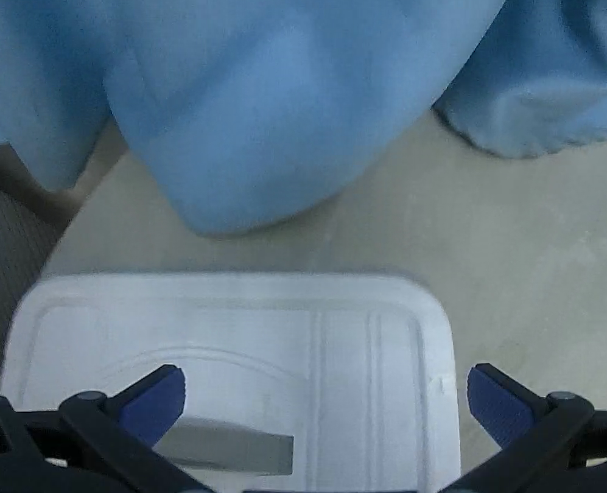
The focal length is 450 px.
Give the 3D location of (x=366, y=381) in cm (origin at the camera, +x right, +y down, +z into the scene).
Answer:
(3.7, 7.9, 25.8)

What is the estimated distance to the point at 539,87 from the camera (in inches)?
10.73

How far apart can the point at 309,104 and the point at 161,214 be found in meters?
0.162

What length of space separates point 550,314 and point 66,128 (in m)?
0.495

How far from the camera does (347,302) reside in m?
0.287

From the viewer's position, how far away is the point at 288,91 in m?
0.274

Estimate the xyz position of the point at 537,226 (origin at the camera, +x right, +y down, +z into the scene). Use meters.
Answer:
(0.181, -0.017, 0.319)

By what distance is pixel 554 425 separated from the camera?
72mm

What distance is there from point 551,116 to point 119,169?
1.208 feet

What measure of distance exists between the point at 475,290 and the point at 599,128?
184mm

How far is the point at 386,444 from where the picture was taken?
9.24 inches

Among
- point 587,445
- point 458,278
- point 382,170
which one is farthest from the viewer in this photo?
point 382,170

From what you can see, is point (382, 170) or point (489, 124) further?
point (382, 170)

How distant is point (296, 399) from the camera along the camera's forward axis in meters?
0.258

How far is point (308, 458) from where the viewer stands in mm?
236

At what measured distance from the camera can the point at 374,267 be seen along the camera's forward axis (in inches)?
12.44

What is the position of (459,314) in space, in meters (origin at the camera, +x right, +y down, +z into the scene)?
(0.105, 0.045, 0.291)

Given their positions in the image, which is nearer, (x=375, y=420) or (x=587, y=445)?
(x=587, y=445)

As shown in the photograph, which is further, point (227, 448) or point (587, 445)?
point (227, 448)

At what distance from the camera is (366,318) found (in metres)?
0.279

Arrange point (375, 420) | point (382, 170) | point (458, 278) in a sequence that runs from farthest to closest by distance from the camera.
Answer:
point (382, 170), point (458, 278), point (375, 420)

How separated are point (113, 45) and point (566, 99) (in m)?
0.424

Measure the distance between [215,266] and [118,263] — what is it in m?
0.085
